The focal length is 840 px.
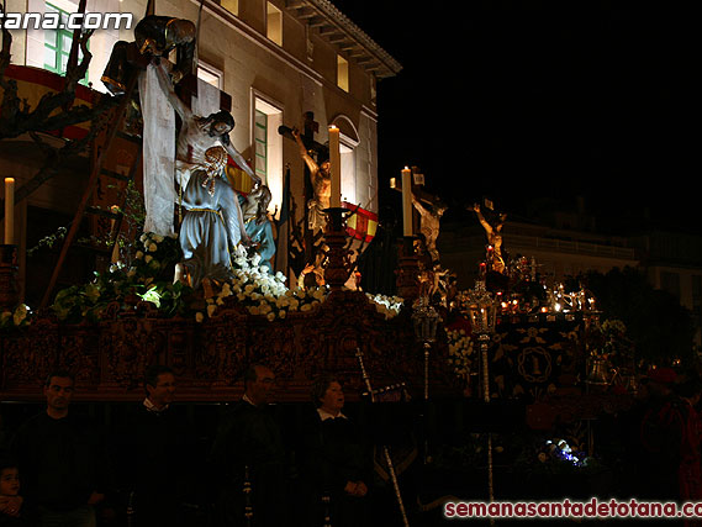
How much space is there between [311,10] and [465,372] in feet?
53.9

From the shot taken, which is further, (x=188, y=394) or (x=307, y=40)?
(x=307, y=40)

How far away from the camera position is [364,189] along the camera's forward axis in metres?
27.5

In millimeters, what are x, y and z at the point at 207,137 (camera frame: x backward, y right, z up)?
(-9846, -1678, 1475)

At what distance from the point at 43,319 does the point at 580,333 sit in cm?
579

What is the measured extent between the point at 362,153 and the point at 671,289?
39683 millimetres

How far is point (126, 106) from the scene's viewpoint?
10041mm

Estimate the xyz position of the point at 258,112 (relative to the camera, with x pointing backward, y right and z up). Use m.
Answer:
(-22.65, -2.49, 4.06)

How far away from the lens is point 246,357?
7.54 m

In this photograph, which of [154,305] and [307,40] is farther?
[307,40]

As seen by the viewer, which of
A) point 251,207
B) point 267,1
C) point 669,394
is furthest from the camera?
point 267,1

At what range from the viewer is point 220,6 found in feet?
66.8

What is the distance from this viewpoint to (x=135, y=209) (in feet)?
31.7

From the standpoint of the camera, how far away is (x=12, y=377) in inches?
340

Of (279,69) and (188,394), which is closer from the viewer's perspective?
(188,394)

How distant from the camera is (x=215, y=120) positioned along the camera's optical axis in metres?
9.73

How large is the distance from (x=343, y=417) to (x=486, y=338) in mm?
1907

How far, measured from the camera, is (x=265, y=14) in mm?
22607

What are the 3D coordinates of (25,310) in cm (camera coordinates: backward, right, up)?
(-868, -337, -49)

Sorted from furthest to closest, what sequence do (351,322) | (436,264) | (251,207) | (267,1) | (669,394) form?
(267,1) → (436,264) → (251,207) → (669,394) → (351,322)

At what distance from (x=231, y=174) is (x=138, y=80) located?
28.0 feet

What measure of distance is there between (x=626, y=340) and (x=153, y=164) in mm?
8558

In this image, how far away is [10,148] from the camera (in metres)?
14.0
